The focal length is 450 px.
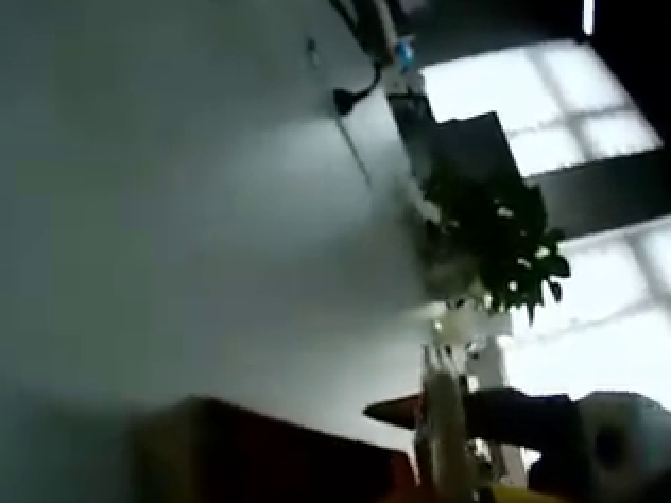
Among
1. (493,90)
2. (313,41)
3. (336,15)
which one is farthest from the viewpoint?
(493,90)

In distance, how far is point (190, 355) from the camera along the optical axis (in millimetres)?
153

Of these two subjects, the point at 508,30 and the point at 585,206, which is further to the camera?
the point at 508,30

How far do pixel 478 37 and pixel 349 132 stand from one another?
417.8 centimetres

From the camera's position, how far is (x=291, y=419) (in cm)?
20.9

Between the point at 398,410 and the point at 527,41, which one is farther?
the point at 527,41

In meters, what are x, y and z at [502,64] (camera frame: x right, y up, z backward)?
(1.437, 1.781, -3.683)

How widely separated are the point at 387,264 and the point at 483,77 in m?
3.669

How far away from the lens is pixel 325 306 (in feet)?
1.025

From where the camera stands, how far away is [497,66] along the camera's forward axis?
3681mm

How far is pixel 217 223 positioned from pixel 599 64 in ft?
14.158

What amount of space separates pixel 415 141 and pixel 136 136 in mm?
2853

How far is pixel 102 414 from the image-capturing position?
4.13 inches

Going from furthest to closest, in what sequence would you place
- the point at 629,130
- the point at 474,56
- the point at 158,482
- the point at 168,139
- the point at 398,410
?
the point at 474,56 → the point at 629,130 → the point at 398,410 → the point at 168,139 → the point at 158,482

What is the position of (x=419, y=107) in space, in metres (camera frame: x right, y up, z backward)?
(0.540, 1.012, -2.961)

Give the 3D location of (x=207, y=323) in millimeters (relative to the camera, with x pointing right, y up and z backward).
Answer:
(-52, -27, -171)

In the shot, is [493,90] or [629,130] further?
[493,90]

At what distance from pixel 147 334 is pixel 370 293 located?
336 millimetres

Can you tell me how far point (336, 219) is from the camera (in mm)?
409

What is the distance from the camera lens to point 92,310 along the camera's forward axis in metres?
0.115

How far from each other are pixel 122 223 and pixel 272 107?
198mm

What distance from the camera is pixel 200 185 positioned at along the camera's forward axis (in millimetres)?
194

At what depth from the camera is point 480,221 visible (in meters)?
1.035
